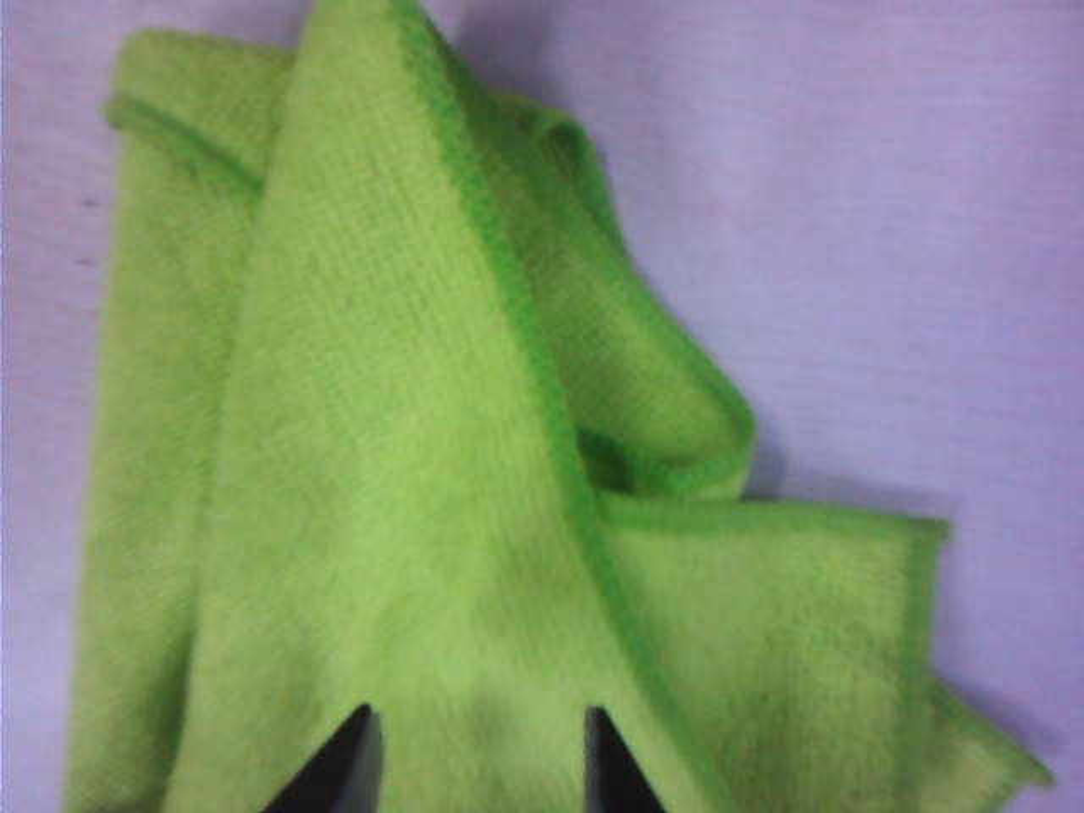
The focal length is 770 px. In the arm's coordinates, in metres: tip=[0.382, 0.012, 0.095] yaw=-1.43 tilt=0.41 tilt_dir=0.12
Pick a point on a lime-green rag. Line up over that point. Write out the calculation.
Lime-green rag: at (424, 508)
Spot straight below the gripper: (501, 600)
Offset right in the image ≈ -0.014 m
Offset up in the image ≈ 0.016 m
Image right, in the arm's axes = (cos(yaw), sin(yaw)) = (cos(-1.43), sin(-1.43)) = (0.140, -0.990)
Image up, in the arm's axes = (-sin(yaw), cos(yaw)) = (0.990, 0.140)
Move = offset right × image right + offset up × image up = -0.014 × (0.140, -0.990) + 0.016 × (0.990, 0.140) = (0.014, 0.016) m
New position = tip + move = (0.382, 0.012) + (0.014, 0.016) = (0.396, 0.028) m
Length of the move = √(0.014² + 0.016²) = 0.021 m
Lined up already (within 0.02 m)? 0.021 ≥ 0.02, so no
